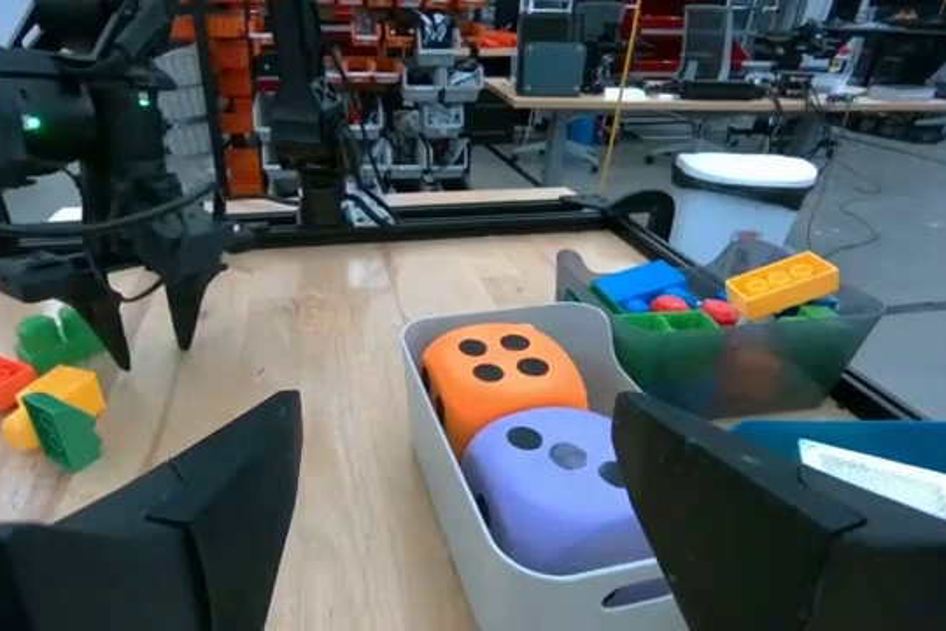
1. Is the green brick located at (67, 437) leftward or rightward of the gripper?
Left, no doubt.
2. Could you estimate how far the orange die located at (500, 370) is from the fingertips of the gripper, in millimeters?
203 millimeters from the fingertips.
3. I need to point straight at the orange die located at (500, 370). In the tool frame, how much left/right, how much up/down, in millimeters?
To line the gripper up with the orange die located at (500, 370) in its own frame, it should move 39 millimeters to the right and 79 millimeters down.
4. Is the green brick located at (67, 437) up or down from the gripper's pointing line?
Move down.
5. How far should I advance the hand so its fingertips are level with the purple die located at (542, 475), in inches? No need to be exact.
4 inches or so.
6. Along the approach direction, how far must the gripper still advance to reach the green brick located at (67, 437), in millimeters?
Something like 198 millimeters.
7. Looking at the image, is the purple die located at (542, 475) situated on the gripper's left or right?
The purple die located at (542, 475)? right.
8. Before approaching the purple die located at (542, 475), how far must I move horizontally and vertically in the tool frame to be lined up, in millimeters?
It's 46 millimeters to the right and 90 millimeters down in the gripper's frame.
